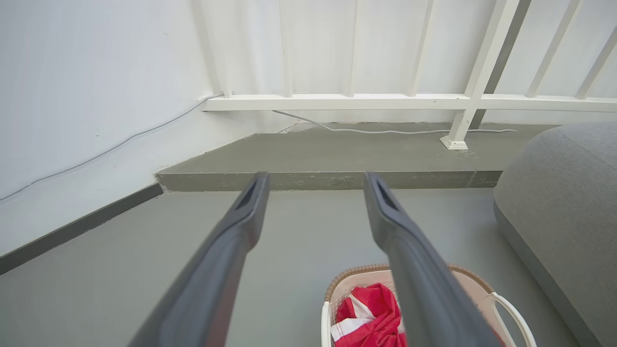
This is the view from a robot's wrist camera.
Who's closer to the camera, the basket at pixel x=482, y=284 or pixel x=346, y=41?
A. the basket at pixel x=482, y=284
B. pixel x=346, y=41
A
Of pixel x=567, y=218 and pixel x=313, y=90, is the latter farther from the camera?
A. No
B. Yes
B
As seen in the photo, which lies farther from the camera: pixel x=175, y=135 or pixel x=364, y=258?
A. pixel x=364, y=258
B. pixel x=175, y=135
B
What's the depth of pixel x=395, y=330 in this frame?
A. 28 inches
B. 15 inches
B
